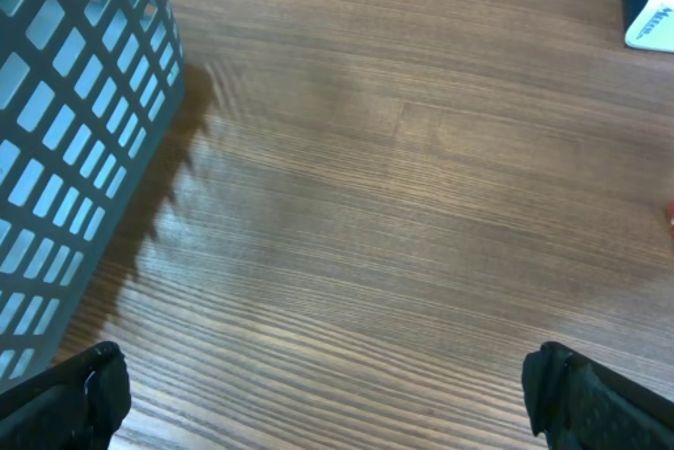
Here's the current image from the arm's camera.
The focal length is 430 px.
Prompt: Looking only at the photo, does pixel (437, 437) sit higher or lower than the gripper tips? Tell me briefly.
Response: Pixel (437, 437) is lower in the photo.

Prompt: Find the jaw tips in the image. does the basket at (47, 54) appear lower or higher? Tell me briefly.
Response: The basket at (47, 54) is higher in the image.

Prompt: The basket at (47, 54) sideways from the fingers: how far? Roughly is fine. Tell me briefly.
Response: Maybe 6in to the left.

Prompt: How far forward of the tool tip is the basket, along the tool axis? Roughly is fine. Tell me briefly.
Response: Still 6in.

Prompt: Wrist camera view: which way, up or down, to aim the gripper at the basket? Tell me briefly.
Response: Up.

